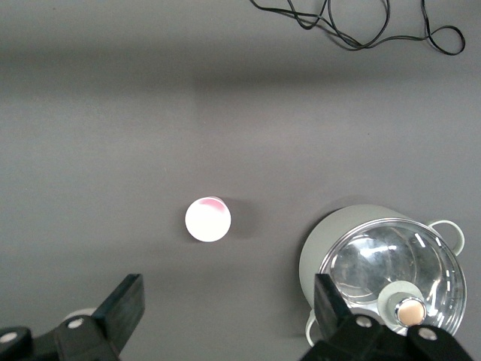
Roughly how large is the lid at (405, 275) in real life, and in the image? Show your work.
True size ≈ 23.6 cm
Edge pixels: (339, 240), (464, 307)
Size in the image = sqrt((464 - 339)^2 + (307 - 240)^2) = 142 px
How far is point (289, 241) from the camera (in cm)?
58.8
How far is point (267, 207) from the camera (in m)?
0.583
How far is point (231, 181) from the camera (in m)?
0.578
